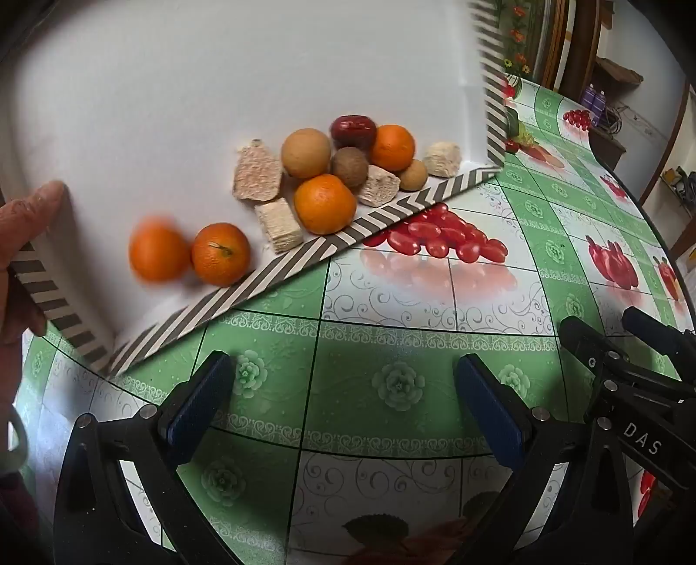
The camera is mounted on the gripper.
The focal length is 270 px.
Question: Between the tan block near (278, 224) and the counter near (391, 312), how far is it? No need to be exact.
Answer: 7 cm.

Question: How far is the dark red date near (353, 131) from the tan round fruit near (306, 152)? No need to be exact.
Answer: 3 cm.

